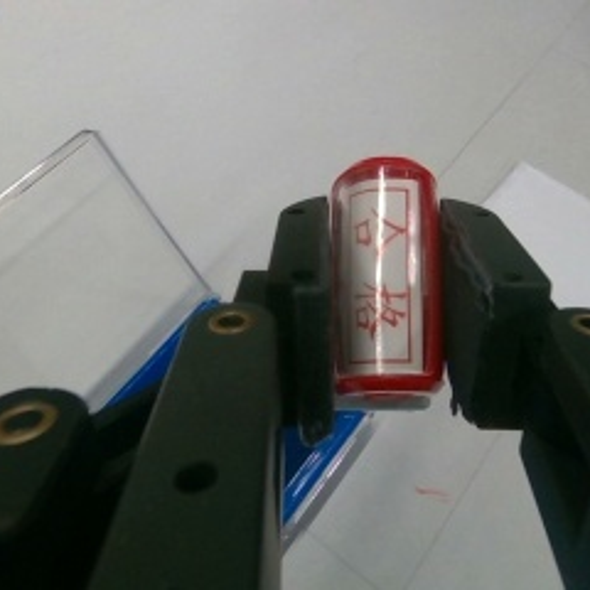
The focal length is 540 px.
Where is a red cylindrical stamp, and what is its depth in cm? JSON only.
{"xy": [387, 279], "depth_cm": 10.2}
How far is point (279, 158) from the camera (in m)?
0.284
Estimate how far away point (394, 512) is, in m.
0.206
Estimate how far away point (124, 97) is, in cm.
30.1
